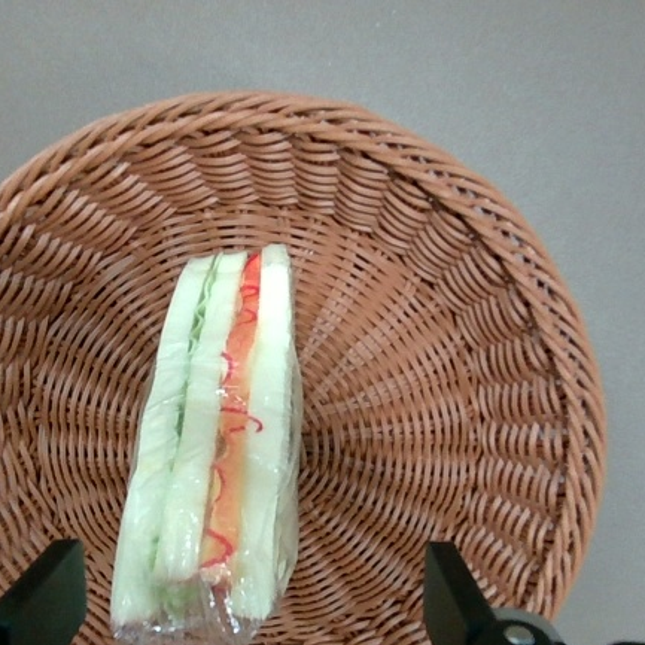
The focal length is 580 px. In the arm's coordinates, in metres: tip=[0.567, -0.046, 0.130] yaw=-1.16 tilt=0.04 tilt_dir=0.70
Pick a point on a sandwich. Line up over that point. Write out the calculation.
Sandwich: at (218, 464)
Spot straight below the gripper: (261, 534)
Gap right in the picture ≈ -0.014 m
Gap up in the picture ≈ 0.019 m
Picture right, in the arm's axes = (cos(yaw), sin(yaw)) = (cos(-1.16), sin(-1.16)) = (0.399, -0.917)
Picture up, in the arm's axes = (-sin(yaw), cos(yaw)) = (0.917, 0.399)
Move = gap right * picture right + gap up * picture up = -0.014 * (0.399, -0.917) + 0.019 * (0.917, 0.399) = (0.012, 0.020) m
Goal = tip + move = (0.567, -0.046) + (0.012, 0.020) = (0.579, -0.026) m
Length of the move = sqrt(0.012^2 + 0.020^2) = 0.023 m
Lined up to begin with (within 0.02 m)? 0.023 >= 0.02, so no
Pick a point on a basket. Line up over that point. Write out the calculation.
Basket: at (447, 343)
Spot straight below the gripper: (261, 534)
Gap right in the picture ≈ 0.080 m
Gap up in the picture ≈ 0.048 m
Picture right, in the arm's axes = (cos(yaw), sin(yaw)) = (cos(-1.16), sin(-1.16)) = (0.399, -0.917)
Picture up, in the arm's axes = (-sin(yaw), cos(yaw)) = (0.917, 0.399)
Move = gap right * picture right + gap up * picture up = 0.080 * (0.399, -0.917) + 0.048 * (0.917, 0.399) = (0.076, -0.054) m
Goal = tip + move = (0.567, -0.046) + (0.076, -0.054) = (0.643, -0.100) m
Length of the move = sqrt(0.076^2 + (-0.054)^2) = 0.093 m
Lined up to begin with (within 0.02 m)? 0.093 >= 0.02, so no
